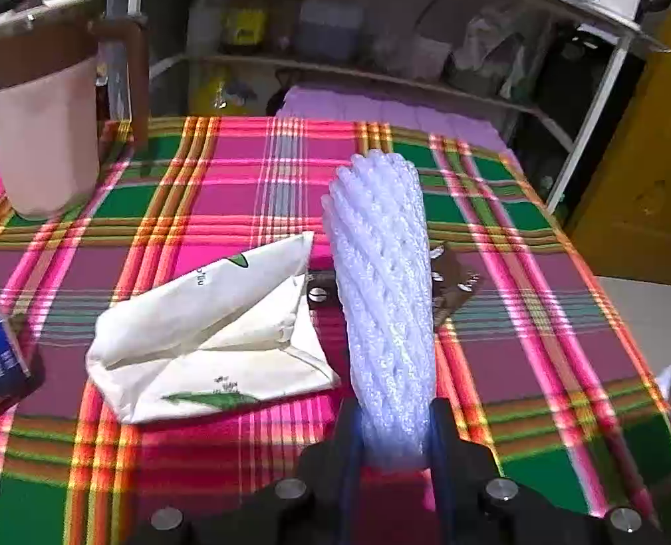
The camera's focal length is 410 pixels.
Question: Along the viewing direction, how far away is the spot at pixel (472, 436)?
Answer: The depth of the spot at pixel (472, 436) is 152mm.

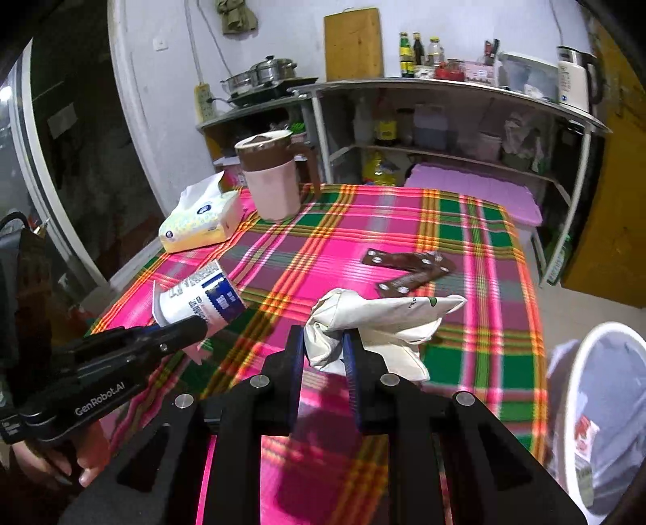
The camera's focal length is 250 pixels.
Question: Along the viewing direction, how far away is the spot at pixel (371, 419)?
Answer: The depth of the spot at pixel (371, 419) is 65mm.

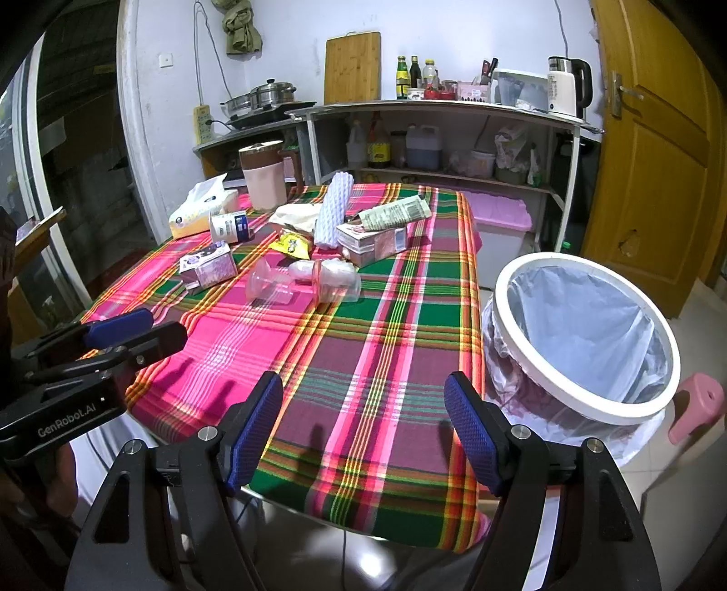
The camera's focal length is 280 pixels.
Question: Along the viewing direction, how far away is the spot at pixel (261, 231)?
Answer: The depth of the spot at pixel (261, 231) is 435mm.

